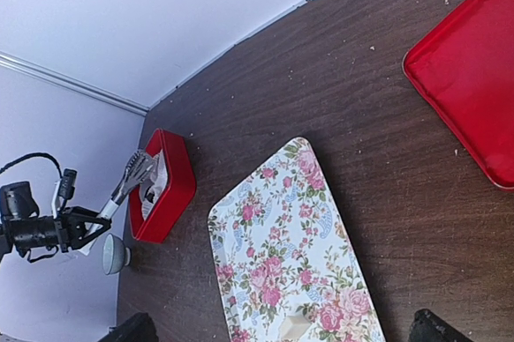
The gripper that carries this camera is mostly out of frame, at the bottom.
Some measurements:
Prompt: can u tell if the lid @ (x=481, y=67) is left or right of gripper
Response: right

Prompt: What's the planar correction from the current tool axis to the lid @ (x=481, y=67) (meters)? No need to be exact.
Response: right by 0.20 meters; up by 0.09 meters

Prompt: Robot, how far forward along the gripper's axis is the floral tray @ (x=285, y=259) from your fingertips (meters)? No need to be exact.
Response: 0.21 meters

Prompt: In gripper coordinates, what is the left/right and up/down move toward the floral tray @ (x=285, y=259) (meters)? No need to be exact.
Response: right by 0.01 meters; down by 0.15 meters

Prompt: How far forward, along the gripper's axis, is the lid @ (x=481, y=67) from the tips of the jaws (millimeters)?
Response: 194 millimeters

